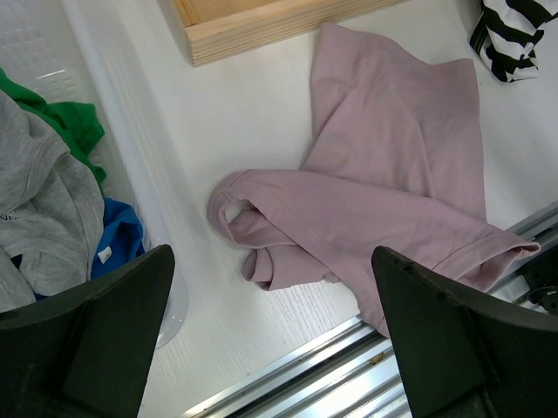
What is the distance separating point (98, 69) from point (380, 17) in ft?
1.21

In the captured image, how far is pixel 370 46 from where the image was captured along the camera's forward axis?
438 millimetres

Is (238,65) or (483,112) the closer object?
(238,65)

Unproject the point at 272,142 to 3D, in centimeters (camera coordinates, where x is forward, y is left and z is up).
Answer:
(40.3, 0.9, 8.3)

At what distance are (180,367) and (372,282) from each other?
0.724 ft

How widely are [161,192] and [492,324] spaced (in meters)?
0.35

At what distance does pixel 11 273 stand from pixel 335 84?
380mm

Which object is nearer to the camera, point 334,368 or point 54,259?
point 54,259

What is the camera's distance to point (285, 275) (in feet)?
1.15

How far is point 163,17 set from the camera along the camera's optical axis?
40.9 cm

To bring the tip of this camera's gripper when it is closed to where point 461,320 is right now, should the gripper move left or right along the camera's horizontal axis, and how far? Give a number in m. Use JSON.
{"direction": "right", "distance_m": 0.045}

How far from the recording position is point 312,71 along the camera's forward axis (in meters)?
0.42

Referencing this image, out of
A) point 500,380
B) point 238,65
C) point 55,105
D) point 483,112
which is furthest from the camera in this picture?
point 483,112

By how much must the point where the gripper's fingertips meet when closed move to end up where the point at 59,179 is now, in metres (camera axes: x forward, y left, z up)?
(0.107, 0.166, 0.044)

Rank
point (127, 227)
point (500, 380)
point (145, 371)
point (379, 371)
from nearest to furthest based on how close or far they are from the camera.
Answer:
1. point (500, 380)
2. point (145, 371)
3. point (127, 227)
4. point (379, 371)

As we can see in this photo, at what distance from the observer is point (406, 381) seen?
4.46 inches

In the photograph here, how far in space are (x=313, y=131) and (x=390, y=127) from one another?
10.0cm

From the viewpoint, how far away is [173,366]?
344 millimetres

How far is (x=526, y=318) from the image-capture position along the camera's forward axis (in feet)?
0.23

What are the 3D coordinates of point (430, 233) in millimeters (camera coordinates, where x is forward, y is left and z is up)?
(387, -171, -25)

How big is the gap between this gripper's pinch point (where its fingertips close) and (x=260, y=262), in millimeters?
206

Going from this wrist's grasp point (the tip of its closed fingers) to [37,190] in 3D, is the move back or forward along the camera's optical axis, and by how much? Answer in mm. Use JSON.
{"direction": "forward", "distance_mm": 78}

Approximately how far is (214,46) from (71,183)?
8.64 inches

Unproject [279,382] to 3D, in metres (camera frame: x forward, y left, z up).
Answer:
(0.358, 0.001, -0.181)

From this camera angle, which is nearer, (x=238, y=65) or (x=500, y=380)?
(x=500, y=380)

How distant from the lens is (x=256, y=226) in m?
0.37

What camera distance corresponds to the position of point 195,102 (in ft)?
1.30
